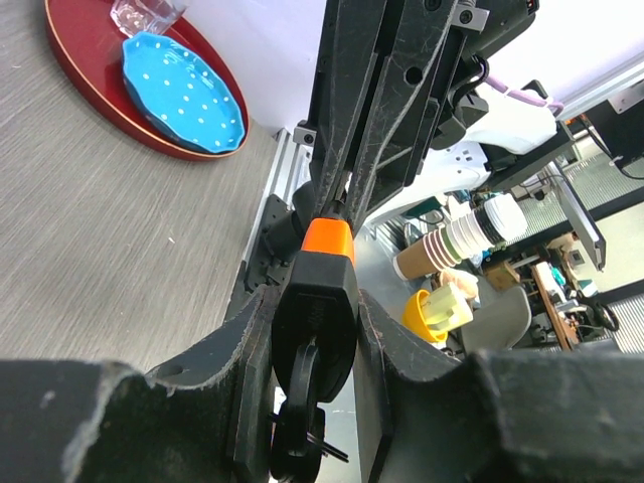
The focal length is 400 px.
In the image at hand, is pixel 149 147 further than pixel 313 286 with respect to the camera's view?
Yes

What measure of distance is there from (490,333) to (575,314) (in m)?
1.12

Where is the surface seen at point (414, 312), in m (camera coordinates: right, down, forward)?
(0.179, 0.135, 0.777)

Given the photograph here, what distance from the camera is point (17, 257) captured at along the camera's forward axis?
1.068 feet

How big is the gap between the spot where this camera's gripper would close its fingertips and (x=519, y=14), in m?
0.22

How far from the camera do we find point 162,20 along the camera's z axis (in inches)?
21.59

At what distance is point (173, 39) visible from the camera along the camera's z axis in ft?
2.06

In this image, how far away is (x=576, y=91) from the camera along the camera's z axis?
27.98 inches

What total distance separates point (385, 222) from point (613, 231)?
4265 mm

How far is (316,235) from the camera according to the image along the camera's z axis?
0.415 ft

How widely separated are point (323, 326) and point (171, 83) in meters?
0.56

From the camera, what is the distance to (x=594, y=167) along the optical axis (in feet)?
13.96

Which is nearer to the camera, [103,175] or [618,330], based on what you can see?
[103,175]

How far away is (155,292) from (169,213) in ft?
0.35

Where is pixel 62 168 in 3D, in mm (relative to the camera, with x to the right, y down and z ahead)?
(-261, -75, 392)

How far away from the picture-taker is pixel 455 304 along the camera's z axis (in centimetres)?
74.1

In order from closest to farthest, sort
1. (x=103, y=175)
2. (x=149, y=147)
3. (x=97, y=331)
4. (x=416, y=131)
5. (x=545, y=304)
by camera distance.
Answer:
(x=416, y=131) → (x=97, y=331) → (x=103, y=175) → (x=149, y=147) → (x=545, y=304)

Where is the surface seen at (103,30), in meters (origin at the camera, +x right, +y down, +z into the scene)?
(-0.293, -0.283, 0.520)

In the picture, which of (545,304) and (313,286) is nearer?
(313,286)

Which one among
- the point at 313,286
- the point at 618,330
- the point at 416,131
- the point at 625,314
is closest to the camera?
the point at 313,286

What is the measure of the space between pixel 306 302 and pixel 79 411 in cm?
7.7

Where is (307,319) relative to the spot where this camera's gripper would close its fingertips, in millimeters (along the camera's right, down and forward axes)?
(-1, 3, -41)

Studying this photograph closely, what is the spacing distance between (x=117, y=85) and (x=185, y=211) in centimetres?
18.3

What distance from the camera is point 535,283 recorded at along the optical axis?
3132mm

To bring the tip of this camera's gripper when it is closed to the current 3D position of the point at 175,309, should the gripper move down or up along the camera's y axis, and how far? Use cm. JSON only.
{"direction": "down", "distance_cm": 5.2}

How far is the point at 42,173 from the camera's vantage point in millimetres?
373

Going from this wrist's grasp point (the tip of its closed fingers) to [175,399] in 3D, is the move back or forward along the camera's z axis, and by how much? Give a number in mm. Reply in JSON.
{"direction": "back", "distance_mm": 117}
